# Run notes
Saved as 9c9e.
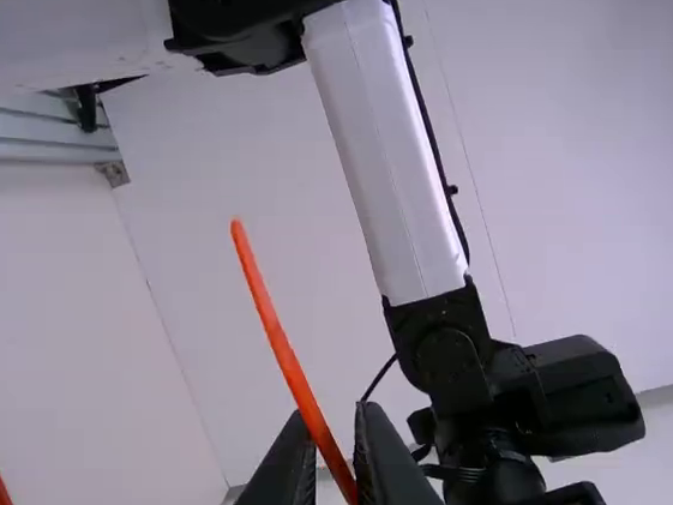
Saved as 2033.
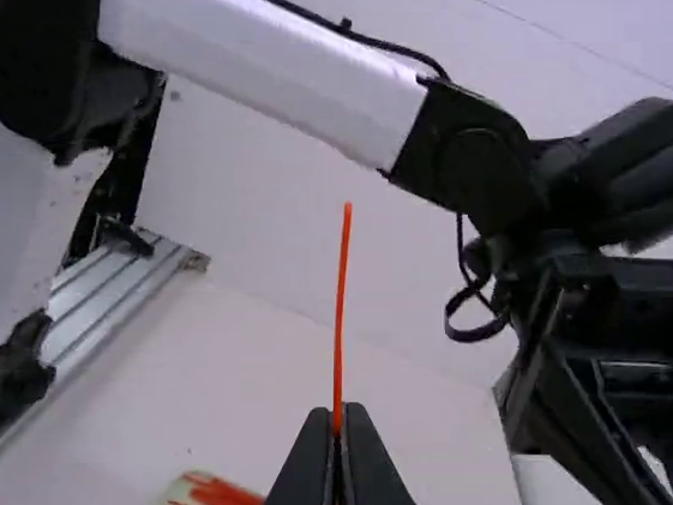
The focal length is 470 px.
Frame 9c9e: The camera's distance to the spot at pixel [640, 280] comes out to 78.9 cm.
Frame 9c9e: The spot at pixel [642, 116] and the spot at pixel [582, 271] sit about 26.3 cm from each other.
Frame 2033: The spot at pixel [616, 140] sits 23.4 cm from the camera.
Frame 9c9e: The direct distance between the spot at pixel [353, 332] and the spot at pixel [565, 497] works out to 62.3 cm.
